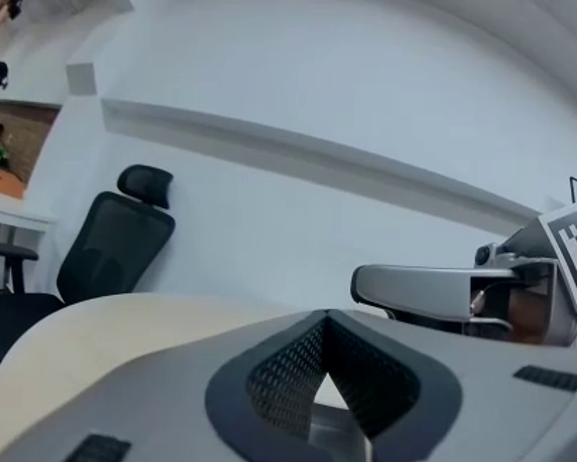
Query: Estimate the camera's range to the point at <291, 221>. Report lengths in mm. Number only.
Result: 997
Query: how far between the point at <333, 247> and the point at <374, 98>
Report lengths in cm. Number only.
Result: 75.6
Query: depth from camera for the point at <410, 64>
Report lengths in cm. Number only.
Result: 86.1
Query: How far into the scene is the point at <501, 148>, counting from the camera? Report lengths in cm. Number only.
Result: 76.0
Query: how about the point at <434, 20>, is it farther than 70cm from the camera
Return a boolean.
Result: true
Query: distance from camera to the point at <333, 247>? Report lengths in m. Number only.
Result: 0.964
